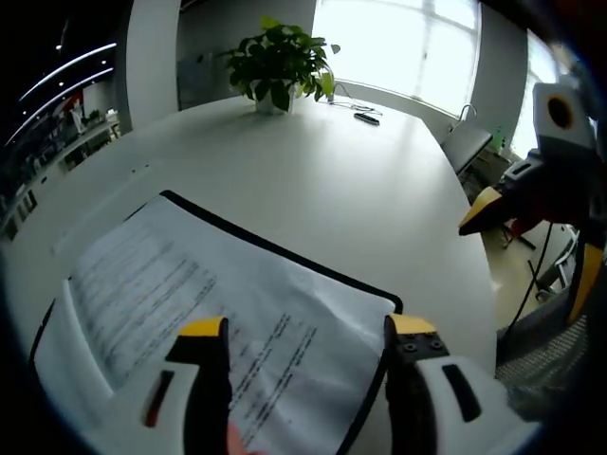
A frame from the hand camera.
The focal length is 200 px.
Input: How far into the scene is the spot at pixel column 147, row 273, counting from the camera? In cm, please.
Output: Somewhere near 13 cm.
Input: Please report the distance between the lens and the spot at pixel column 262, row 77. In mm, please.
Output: The depth is 466 mm.
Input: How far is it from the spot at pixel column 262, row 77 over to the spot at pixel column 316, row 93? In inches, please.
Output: Estimated: 9 in.
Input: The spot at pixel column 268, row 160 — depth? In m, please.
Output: Somewhere near 0.32 m.
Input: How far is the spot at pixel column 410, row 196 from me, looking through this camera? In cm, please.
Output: About 28 cm from the camera.
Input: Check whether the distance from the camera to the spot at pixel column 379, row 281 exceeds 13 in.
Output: Nope.
